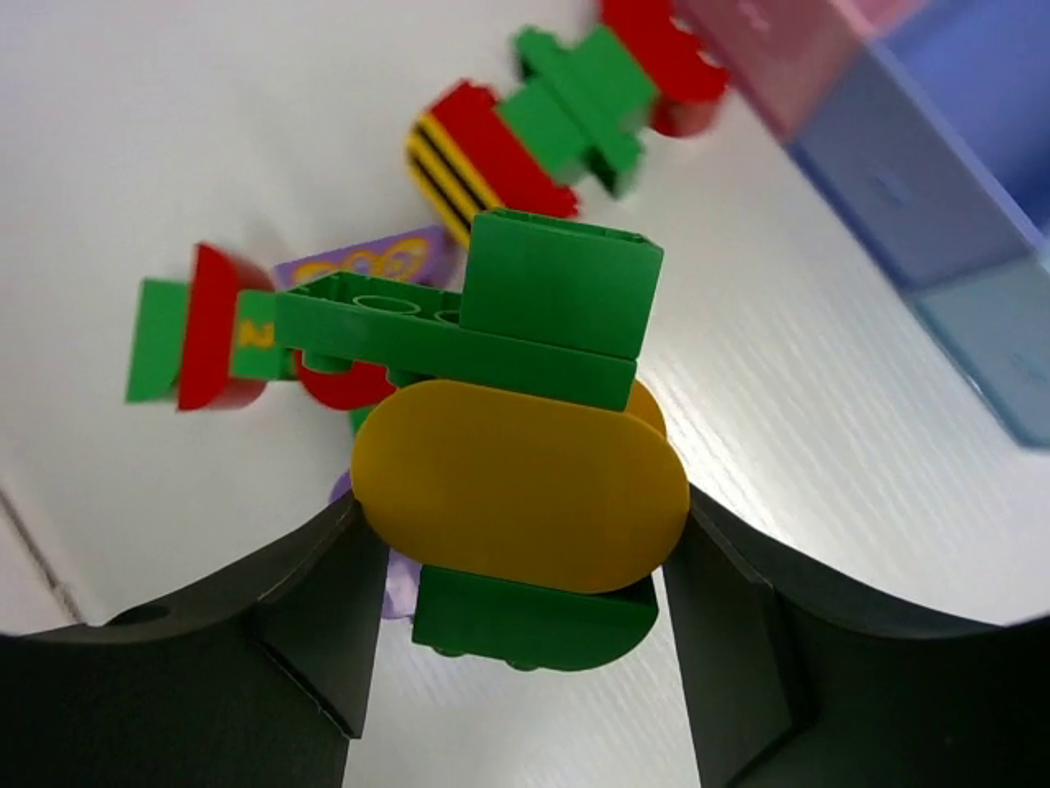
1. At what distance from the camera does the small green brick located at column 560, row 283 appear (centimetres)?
10.5 cm
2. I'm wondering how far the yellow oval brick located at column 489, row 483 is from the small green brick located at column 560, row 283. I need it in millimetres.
37 mm
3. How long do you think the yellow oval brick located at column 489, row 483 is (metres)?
0.061 m
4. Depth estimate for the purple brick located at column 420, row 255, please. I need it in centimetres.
22.9 cm
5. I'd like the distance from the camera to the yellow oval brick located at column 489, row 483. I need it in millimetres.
115 mm
